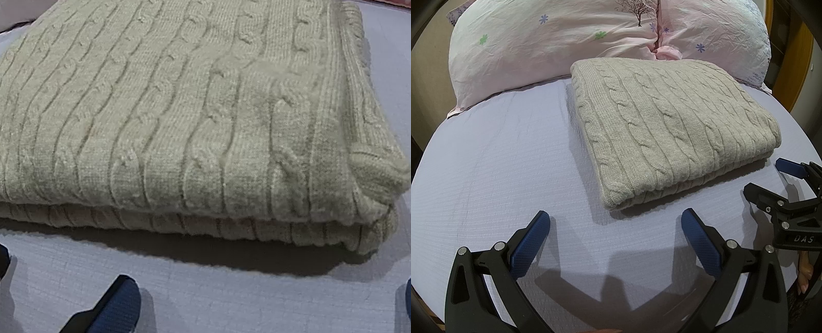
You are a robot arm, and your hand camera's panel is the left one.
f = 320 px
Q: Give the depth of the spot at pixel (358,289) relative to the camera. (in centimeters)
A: 10
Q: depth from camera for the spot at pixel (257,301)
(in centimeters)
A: 10
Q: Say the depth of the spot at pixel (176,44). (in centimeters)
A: 14
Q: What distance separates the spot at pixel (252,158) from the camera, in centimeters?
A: 9
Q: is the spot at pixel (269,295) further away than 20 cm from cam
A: nope
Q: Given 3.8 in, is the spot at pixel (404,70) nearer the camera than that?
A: nope
